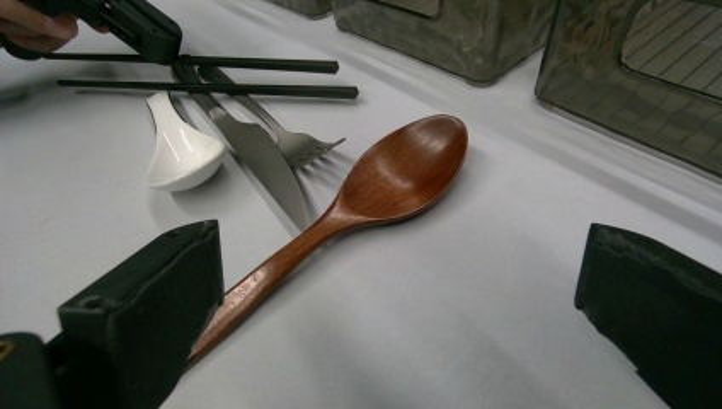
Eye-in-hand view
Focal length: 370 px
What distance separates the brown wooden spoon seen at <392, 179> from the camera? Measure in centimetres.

About 16.2 cm.

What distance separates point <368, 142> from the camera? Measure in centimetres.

About 19.9 cm.

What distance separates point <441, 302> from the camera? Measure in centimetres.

About 13.5 cm.

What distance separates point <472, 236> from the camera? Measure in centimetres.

About 15.1 cm.

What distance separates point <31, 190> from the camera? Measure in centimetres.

About 22.0 cm.

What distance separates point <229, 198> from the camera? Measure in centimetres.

About 18.7 cm.

